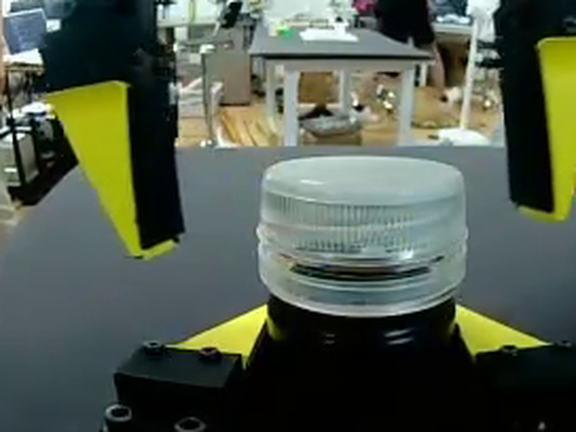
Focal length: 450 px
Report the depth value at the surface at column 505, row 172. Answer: About 0.582 metres
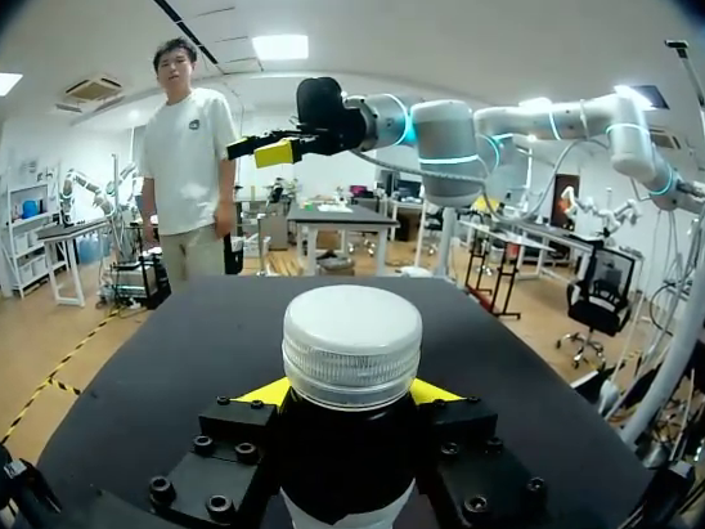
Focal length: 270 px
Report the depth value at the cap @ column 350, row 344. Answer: About 0.064 metres
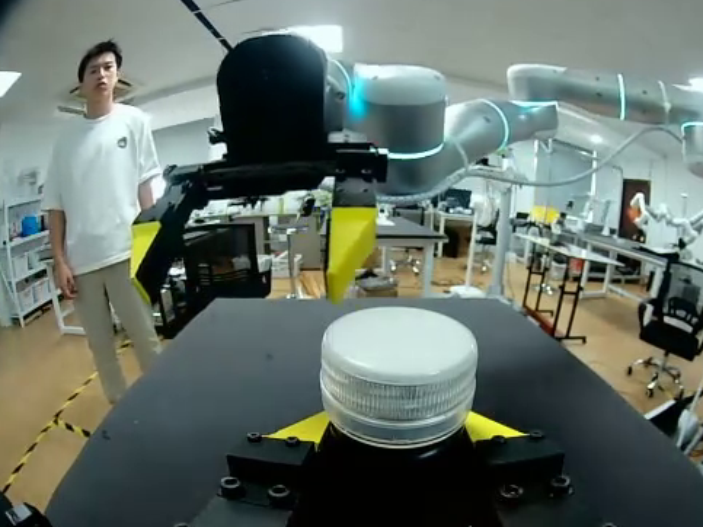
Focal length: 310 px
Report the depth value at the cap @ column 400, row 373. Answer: About 0.062 metres
